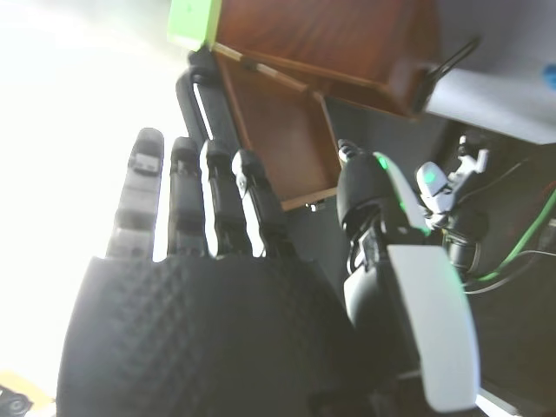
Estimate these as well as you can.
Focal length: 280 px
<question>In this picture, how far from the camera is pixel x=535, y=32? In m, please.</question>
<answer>0.160</answer>
